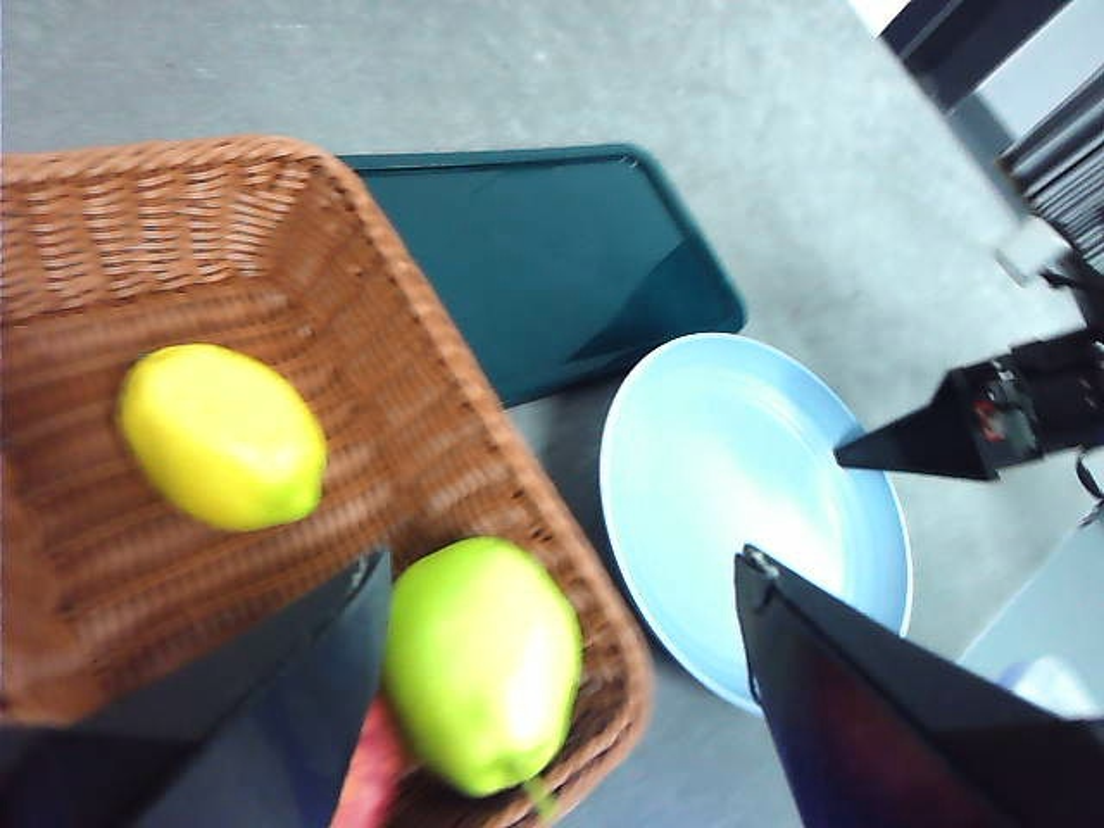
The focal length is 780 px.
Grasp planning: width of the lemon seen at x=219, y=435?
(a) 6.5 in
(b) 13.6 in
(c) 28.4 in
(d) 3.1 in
d

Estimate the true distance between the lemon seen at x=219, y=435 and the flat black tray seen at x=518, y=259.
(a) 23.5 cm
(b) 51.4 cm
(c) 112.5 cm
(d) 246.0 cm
a

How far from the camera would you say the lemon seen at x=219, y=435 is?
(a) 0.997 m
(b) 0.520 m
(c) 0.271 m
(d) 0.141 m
c

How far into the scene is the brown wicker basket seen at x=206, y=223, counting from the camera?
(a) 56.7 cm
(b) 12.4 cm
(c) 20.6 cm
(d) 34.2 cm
d

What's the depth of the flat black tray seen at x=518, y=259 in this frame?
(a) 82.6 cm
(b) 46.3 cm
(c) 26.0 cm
b

